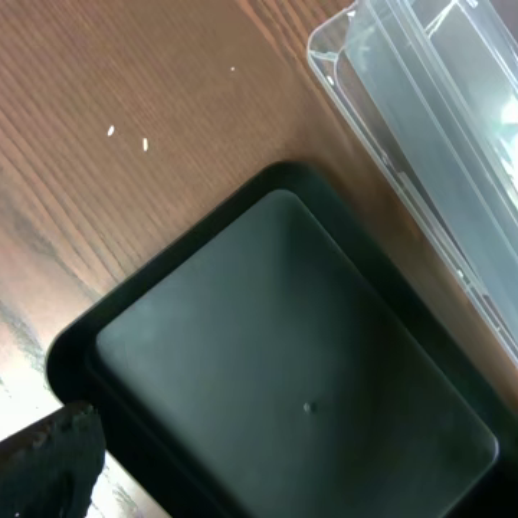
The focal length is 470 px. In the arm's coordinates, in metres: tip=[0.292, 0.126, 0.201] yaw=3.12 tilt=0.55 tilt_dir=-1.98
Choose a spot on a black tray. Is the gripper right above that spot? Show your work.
Black tray: at (289, 394)
Spot straight below the gripper: (235, 329)
Gap right in the picture: about 0.035 m
Gap up in the picture: about -0.043 m
Picture right, in the arm's axes = (cos(yaw), sin(yaw)) = (cos(3.12), sin(3.12)) = (-1.000, 0.022)
Picture up, in the arm's axes = (-sin(yaw), cos(yaw)) = (-0.022, -1.000)
Move = gap right * picture right + gap up * picture up = 0.035 * (-1.000, 0.022) + (-0.043) * (-0.022, -1.000) = (-0.034, 0.044) m
New position = tip + move = (0.292, 0.126) + (-0.034, 0.044) = (0.258, 0.170) m
Distance to move = sqrt((-0.034)^2 + 0.044^2) = 0.056 m
Lined up (within 0.02 m)? 0.056 >= 0.02, so no
